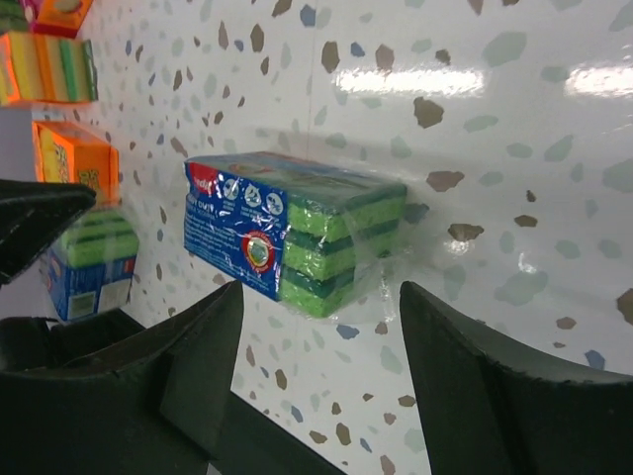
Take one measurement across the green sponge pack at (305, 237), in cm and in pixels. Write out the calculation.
True size: about 12.5 cm
Edge pixels: (186, 209), (385, 256)
Size in the image = sqrt((385 - 186)^2 + (256 - 209)^2) = 204 px
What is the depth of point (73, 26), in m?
0.448
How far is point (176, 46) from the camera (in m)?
0.344
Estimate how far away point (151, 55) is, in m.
0.371
